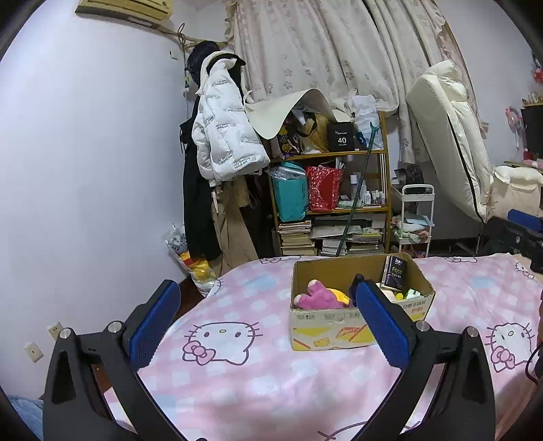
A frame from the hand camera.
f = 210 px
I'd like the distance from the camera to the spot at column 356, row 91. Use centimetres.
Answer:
Maybe 109 centimetres.
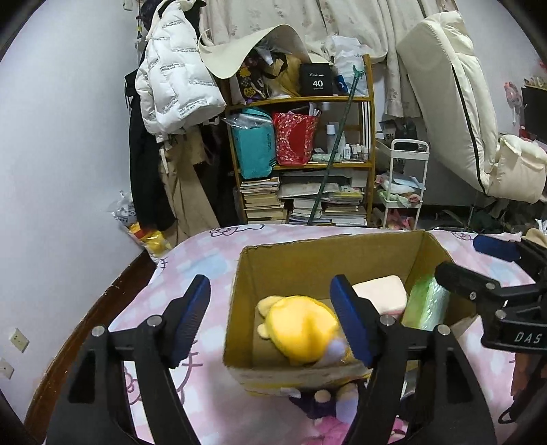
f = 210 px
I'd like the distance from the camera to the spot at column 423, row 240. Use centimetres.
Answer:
Maybe 23 centimetres.
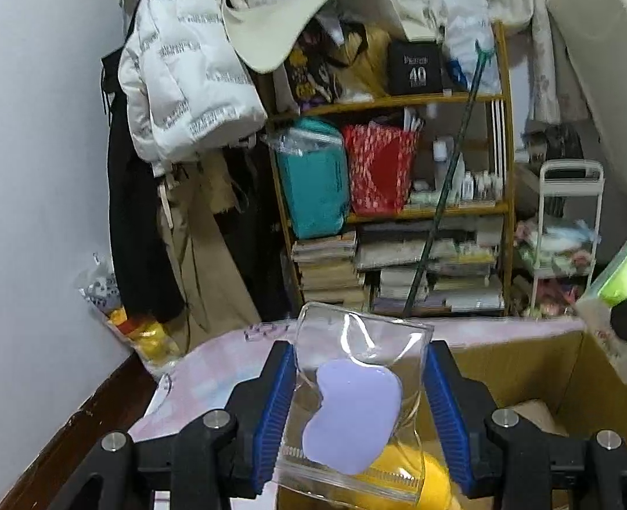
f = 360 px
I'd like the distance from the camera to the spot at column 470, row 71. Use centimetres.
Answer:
Maybe 82 centimetres.
